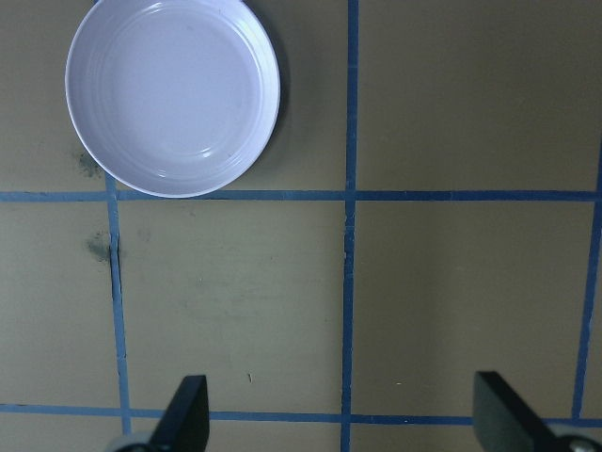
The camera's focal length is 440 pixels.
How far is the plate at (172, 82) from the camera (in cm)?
40.9
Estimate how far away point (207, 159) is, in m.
0.43
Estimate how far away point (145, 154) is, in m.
0.43
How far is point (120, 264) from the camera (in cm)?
45.0
